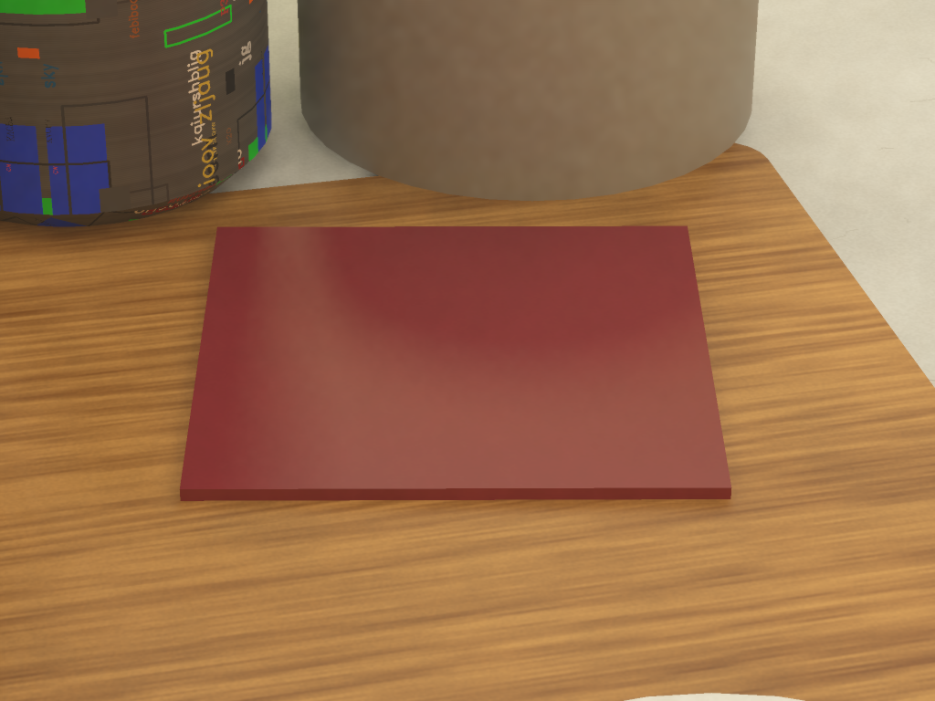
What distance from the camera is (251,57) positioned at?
558 millimetres

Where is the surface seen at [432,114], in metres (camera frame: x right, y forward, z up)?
(-0.007, 0.561, 0.049)

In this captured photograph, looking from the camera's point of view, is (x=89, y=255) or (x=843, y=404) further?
(x=89, y=255)

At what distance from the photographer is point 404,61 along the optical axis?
558 mm

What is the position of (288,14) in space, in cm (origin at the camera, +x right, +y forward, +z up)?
(-4.3, 64.9, 8.0)

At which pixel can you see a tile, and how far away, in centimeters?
(454, 367), 50.4 centimeters

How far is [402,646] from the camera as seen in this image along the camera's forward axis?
435 mm

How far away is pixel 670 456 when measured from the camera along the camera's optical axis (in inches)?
18.83

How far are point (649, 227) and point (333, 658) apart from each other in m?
0.151

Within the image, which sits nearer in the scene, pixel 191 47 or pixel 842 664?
pixel 842 664

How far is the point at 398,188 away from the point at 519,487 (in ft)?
0.389

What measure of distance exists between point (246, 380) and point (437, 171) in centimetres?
8.6

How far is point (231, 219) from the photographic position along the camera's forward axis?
558 millimetres

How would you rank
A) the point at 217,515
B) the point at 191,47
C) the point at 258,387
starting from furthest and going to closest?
the point at 191,47 > the point at 258,387 > the point at 217,515

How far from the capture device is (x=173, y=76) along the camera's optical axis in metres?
0.540

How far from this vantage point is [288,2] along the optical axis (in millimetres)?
655

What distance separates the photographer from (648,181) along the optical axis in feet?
1.873

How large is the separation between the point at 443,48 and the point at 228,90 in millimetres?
44
